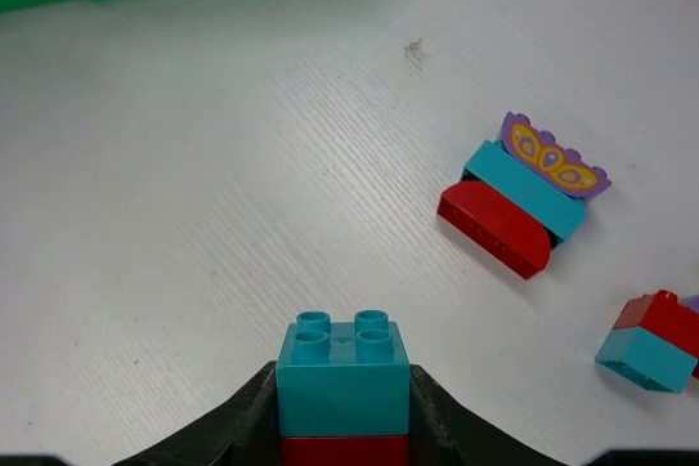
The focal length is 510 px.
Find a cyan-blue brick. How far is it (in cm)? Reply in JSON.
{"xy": [555, 209], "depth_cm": 24.9}
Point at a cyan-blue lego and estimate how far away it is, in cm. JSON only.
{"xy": [343, 372], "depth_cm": 11.9}
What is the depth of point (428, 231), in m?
0.286
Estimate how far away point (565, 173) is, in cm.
25.1
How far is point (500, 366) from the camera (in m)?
0.273
